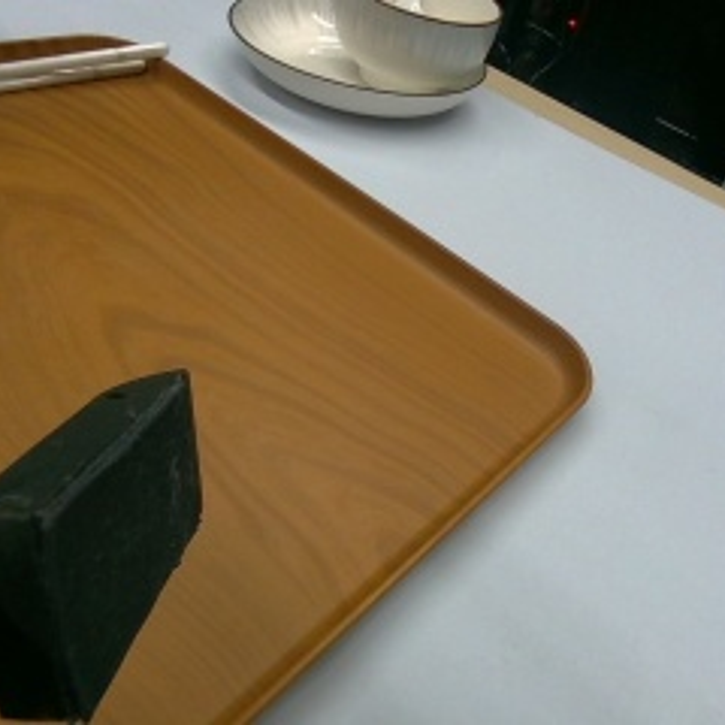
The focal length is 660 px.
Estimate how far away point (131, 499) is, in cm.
7.6
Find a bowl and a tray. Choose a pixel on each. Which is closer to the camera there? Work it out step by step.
Bowl: at (418, 40), depth: about 40.6 cm
Tray: at (61, 240), depth: about 28.1 cm
Comparison: 28.1 < 40.6
Answer: tray
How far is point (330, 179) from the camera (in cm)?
34.9
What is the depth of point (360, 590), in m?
0.197
